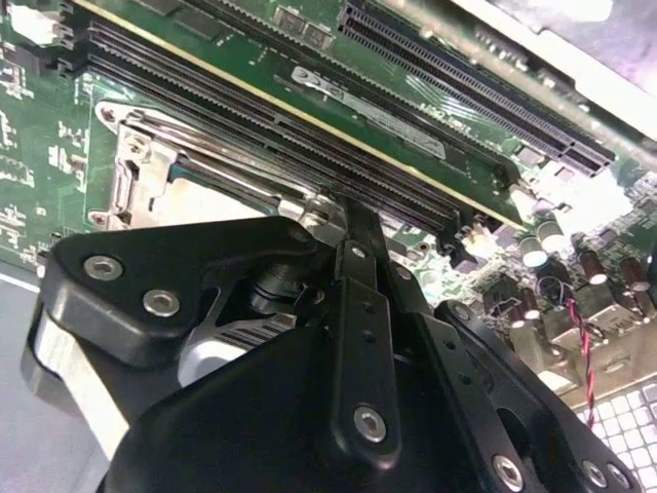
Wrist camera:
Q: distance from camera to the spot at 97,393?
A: ~6.5 cm
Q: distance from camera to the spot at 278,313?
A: ~11.1 cm
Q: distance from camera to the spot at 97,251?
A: ~7.3 cm
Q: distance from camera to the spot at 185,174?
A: ~14.9 cm
